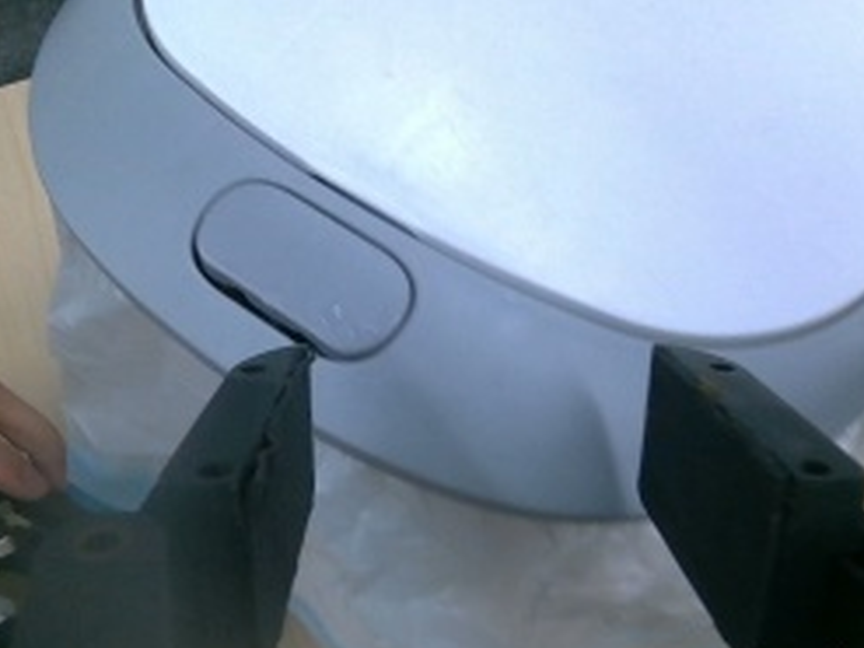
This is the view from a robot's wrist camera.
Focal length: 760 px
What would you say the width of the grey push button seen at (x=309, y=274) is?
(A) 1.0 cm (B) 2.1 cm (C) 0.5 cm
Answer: (B) 2.1 cm
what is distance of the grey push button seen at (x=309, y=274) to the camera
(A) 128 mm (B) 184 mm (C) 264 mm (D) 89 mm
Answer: (A) 128 mm
